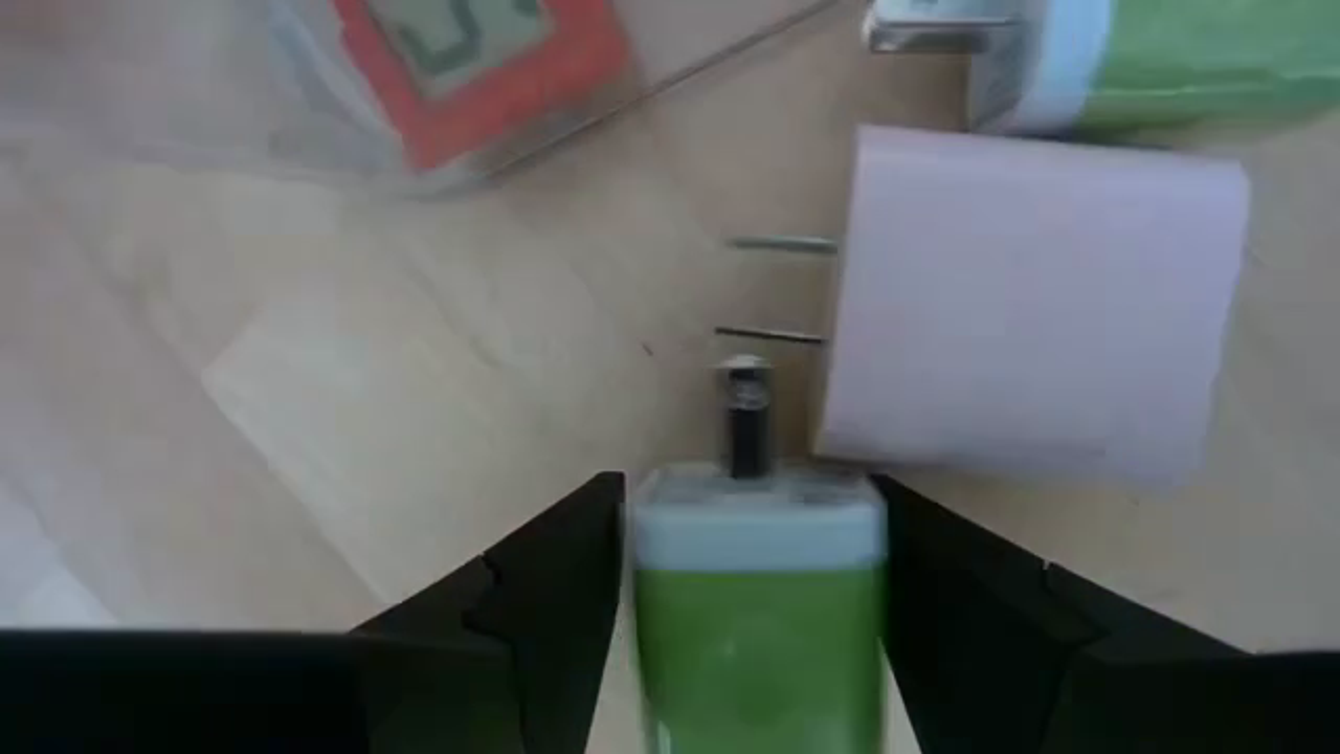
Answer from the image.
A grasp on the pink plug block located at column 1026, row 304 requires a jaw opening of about 4.4 centimeters.
